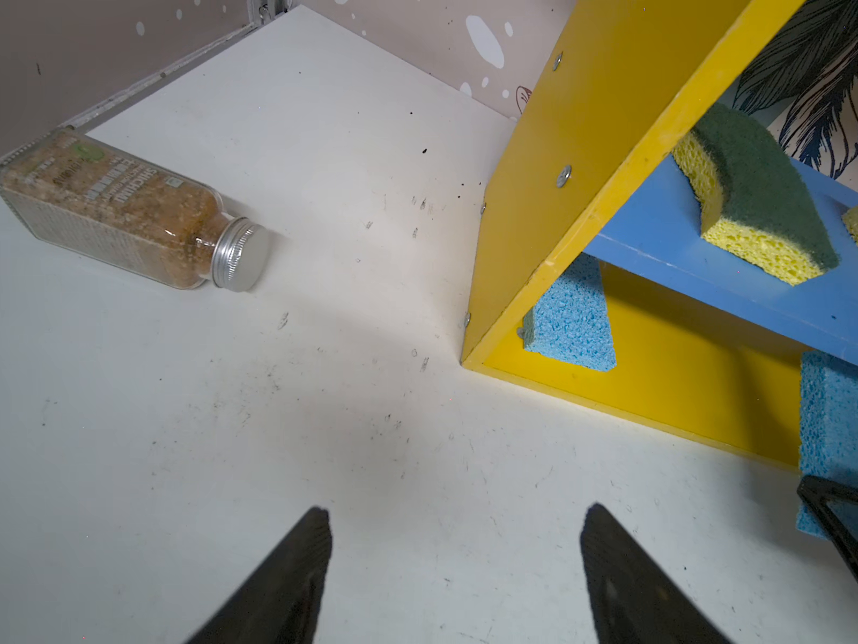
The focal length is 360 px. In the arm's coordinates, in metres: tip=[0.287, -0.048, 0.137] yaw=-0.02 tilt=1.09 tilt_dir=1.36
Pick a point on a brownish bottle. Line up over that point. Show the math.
Brownish bottle: at (125, 212)
Spot straight below the gripper: (368, 551)
Offset right in the image ~ -0.152 m
Offset up in the image ~ 0.139 m
Image right, in the arm's axes = (cos(yaw), sin(yaw)) = (cos(-0.02), sin(-0.02)) = (1.000, -0.020)
Image up, in the arm's axes = (-sin(yaw), cos(yaw)) = (0.020, 1.000)
Move = offset right * image right + offset up * image up = -0.152 * (1.000, -0.020) + 0.139 * (0.020, 1.000) = (-0.149, 0.142) m
Goal = tip + move = (0.287, -0.048) + (-0.149, 0.142) = (0.138, 0.094) m
Length of the move = sqrt((-0.149)**2 + 0.142**2) = 0.206 m
Lined up to begin with (within 0.02 m)? 0.206 >= 0.02, so no
